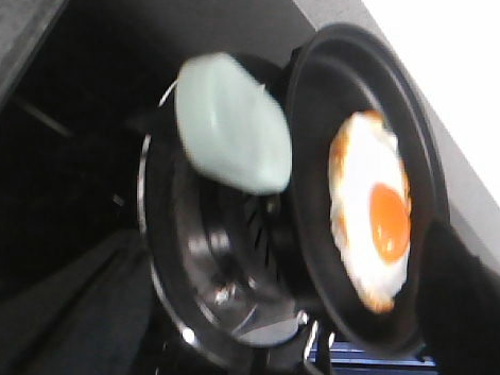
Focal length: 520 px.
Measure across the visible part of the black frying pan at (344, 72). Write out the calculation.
True size ≈ 16.9 cm
Edge pixels: (331, 25), (400, 354)
Apparent size = √((400 − 331)² + (354 − 25)²) = 336 px
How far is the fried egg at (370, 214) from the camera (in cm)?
30.1
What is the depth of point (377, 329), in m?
0.26
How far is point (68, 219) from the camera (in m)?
0.22
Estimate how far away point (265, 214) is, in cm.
21.9
